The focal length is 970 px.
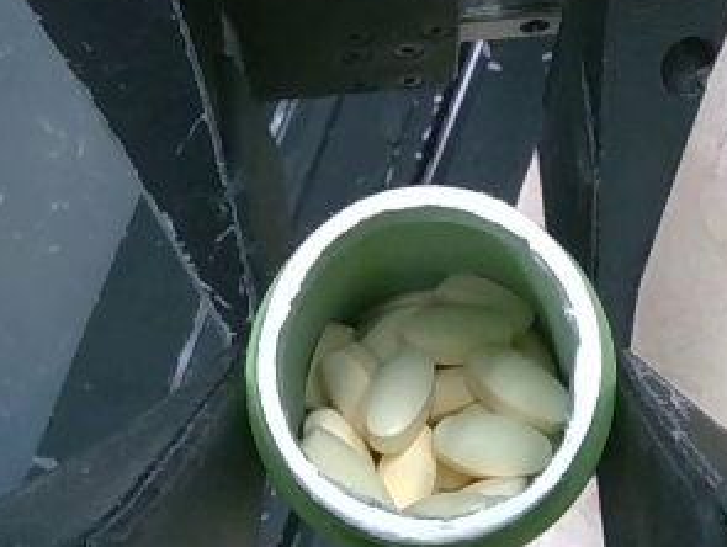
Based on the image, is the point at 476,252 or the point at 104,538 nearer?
the point at 104,538

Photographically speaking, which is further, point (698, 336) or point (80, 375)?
point (80, 375)

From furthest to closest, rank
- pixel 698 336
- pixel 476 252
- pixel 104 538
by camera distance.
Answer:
pixel 698 336 → pixel 476 252 → pixel 104 538

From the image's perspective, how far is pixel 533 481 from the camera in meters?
0.102

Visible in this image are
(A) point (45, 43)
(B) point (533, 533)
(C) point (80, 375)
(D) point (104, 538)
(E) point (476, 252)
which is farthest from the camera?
(A) point (45, 43)

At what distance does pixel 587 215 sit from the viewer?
0.148 m

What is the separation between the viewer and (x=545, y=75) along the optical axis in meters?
0.365

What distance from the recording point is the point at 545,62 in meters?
0.366

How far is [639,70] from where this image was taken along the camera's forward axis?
129 millimetres

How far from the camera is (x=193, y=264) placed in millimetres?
154

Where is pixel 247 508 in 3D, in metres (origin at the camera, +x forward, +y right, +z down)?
(0.087, -0.010, 0.021)

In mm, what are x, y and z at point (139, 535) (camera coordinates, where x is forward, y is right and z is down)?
(82, -18, 22)

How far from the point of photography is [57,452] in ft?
1.296

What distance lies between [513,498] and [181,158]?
69mm

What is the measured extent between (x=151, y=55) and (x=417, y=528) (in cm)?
6.9

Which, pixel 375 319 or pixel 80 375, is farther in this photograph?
pixel 80 375

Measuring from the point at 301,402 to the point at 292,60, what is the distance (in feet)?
0.222

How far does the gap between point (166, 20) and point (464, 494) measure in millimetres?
70

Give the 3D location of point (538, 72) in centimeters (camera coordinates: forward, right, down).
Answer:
(36.6, 6.7, -7.7)

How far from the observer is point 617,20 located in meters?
0.124

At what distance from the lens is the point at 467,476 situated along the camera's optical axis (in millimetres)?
125

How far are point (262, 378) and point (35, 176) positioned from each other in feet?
1.127
